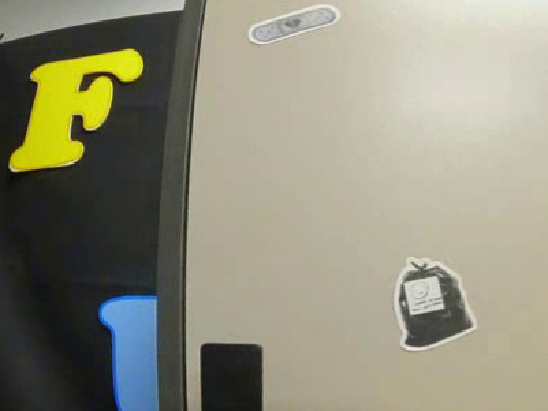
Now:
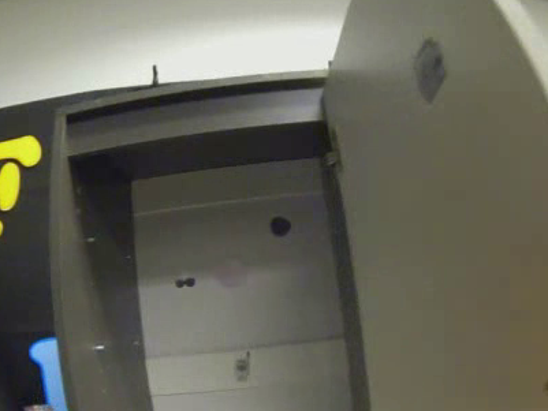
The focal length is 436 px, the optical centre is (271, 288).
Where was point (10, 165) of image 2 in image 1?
[102, 80]
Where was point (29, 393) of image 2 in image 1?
[90, 360]
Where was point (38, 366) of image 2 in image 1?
[108, 328]
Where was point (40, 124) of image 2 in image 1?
[145, 38]
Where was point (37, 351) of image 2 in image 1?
[112, 309]
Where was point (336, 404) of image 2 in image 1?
out of view
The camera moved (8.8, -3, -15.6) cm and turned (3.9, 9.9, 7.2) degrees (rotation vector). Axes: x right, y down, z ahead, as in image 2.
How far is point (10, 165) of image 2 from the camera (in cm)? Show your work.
Same point in image 1: (102, 80)
Lens distortion: too large to triangulate
Estimated depth ≈ 87.4 cm
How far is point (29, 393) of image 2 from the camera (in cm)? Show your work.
Same point in image 1: (90, 360)
Lens distortion: too large to triangulate
Estimated depth ≈ 77.8 cm
